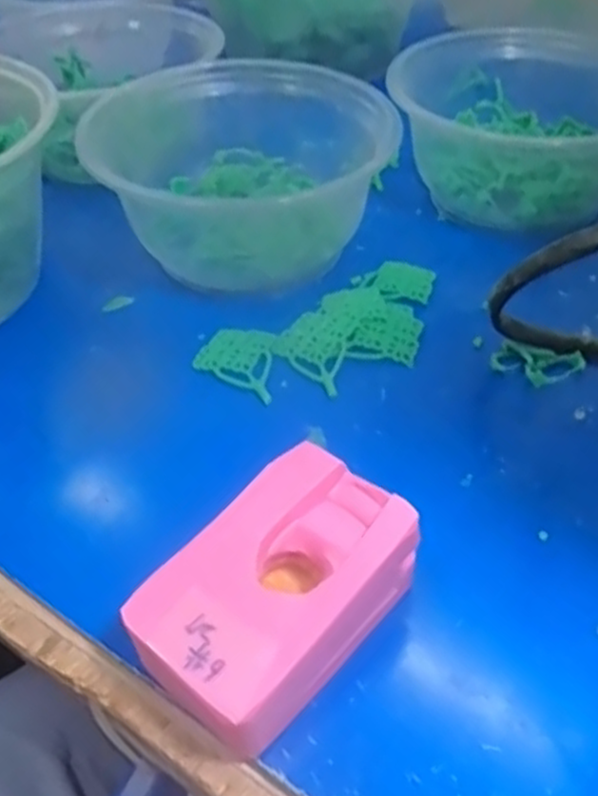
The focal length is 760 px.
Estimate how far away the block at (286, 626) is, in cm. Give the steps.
Edge pixels: (388, 492), (177, 703)
Actual size ≈ 8.2 cm
Apparent size = √((388 - 177)² + (703 - 492)²) = 298 px
Depth = focal length × actual size / apparent size = 760 × 8.2 / 298 = 20.9 cm
